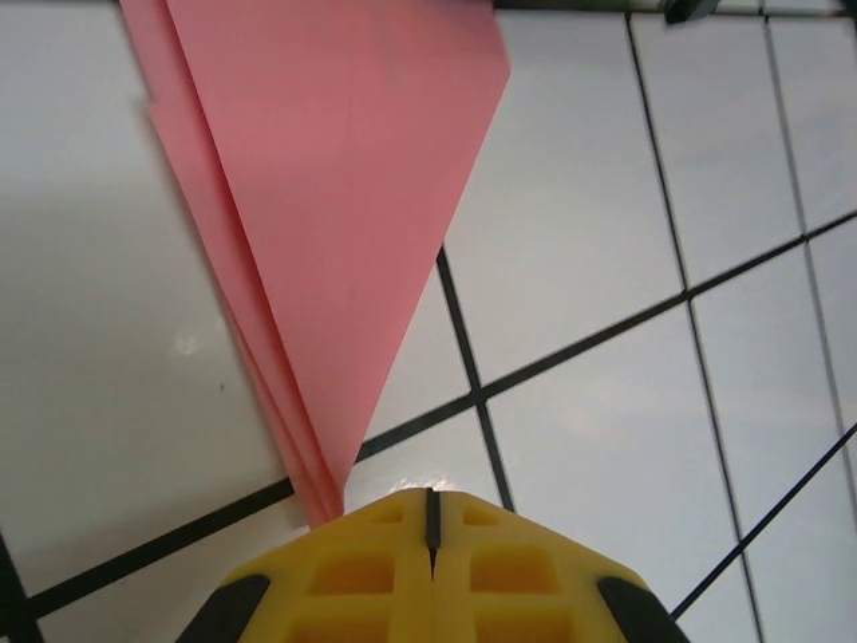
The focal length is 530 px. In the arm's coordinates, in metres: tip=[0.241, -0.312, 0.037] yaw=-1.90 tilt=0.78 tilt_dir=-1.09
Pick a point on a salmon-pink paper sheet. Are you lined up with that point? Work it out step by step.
Salmon-pink paper sheet: at (323, 123)
Spot straight below the gripper: (358, 485)
Offset right in the image ≈ -0.009 m
Offset up in the image ≈ 0.080 m
Image right, in the arm's axes = (cos(yaw), sin(yaw)) = (cos(-1.90), sin(-1.90)) = (-0.323, -0.946)
Image up, in the arm's axes = (-sin(yaw), cos(yaw)) = (0.946, -0.323)
Move = offset right · image right + offset up · image up = -0.009 · (-0.323, -0.946) + 0.080 · (0.946, -0.323) = (0.079, -0.017) m
Target = tip + move = (0.241, -0.312) + (0.079, -0.017) = (0.320, -0.329) m
Length of the move = √(0.079² + (-0.017)²) = 0.081 m
Lined up (within 0.02 m)? 0.081 ≥ 0.02, so no
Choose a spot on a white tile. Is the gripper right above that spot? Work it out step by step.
White tile: at (560, 251)
Spot straight below the gripper: (358, 485)
Offset right in the image ≈ 0.064 m
Offset up in the image ≈ 0.060 m
Image right, in the arm's axes = (cos(yaw), sin(yaw)) = (cos(-1.90), sin(-1.90)) = (-0.323, -0.946)
Image up, in the arm's axes = (-sin(yaw), cos(yaw)) = (0.946, -0.323)
Move = offset right · image right + offset up · image up = 0.064 · (-0.323, -0.946) + 0.060 · (0.946, -0.323) = (0.036, -0.080) m
Target = tip + move = (0.241, -0.312) + (0.036, -0.080) = (0.277, -0.392) m
Length of the move = √(0.036² + (-0.080)²) = 0.088 m
Lined up (within 0.02 m)? 0.088 ≥ 0.02, so no
